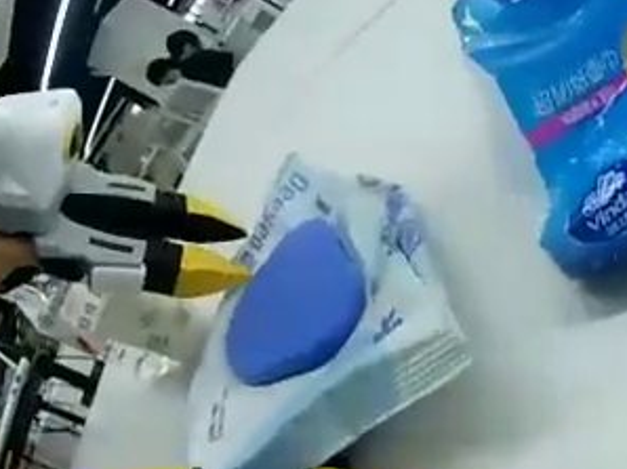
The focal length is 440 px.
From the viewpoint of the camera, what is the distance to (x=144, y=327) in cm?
29.4

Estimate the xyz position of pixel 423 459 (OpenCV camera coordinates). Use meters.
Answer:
(0.036, 0.068, 0.122)

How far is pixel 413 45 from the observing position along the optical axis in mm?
275

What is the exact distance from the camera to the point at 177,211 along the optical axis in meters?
0.277

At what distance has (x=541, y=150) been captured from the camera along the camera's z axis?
106mm

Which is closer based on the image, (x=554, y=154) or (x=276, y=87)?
(x=554, y=154)

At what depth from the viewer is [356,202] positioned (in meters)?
0.199

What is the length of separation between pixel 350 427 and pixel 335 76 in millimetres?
323

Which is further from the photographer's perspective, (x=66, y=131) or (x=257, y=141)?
(x=257, y=141)

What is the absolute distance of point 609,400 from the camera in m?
0.086

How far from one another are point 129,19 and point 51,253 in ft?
16.659

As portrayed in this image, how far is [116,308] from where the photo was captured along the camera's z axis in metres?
0.282

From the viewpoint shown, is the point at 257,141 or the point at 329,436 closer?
the point at 329,436

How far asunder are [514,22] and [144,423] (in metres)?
0.407

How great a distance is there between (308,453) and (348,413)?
20mm

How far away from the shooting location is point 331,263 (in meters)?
0.185

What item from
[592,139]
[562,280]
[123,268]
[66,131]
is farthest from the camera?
[123,268]

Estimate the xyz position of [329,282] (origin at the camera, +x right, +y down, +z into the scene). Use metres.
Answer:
(0.006, 0.019, 0.177)

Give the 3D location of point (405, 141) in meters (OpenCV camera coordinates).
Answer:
(0.049, -0.048, 0.228)

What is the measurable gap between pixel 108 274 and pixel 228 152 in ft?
1.384

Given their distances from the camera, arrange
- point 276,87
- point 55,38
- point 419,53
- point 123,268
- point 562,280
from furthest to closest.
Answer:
point 55,38, point 276,87, point 419,53, point 123,268, point 562,280

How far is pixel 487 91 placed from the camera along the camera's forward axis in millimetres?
187
